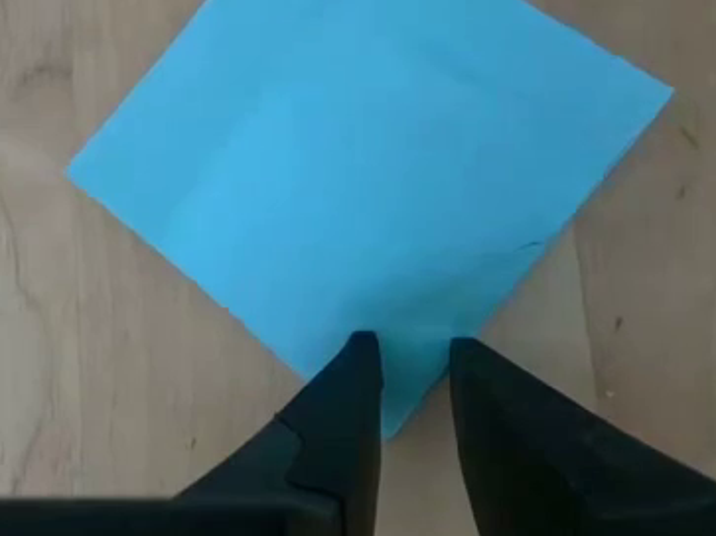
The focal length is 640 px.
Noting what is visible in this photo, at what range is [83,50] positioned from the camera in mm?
116

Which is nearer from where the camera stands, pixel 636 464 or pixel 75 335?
pixel 636 464

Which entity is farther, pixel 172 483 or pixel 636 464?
pixel 172 483

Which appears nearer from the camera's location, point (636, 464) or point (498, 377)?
point (636, 464)

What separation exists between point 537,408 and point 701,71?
6.1 centimetres

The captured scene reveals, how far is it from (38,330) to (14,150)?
33 millimetres

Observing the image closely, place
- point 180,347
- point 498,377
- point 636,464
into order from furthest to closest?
point 180,347, point 498,377, point 636,464

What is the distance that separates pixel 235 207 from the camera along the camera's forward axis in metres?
0.106

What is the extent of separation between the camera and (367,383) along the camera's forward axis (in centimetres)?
8.7

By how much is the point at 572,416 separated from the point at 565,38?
6.0cm

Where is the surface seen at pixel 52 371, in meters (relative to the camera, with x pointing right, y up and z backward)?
(-0.054, -0.018, -0.112)

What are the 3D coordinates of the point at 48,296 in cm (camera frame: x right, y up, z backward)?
(-5.5, -0.5, -11.3)

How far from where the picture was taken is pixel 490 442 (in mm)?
83

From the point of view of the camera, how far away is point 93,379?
0.111 metres

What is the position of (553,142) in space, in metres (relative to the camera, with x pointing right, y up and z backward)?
(0.030, 0.020, -0.099)

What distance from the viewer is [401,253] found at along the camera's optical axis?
0.102 metres

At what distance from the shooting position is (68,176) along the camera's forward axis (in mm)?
115

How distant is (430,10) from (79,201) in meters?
0.069

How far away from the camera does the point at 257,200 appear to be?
10.5 centimetres

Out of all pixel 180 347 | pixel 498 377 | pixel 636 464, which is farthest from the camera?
pixel 180 347

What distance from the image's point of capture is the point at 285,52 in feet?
0.345

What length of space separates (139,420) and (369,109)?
65 mm
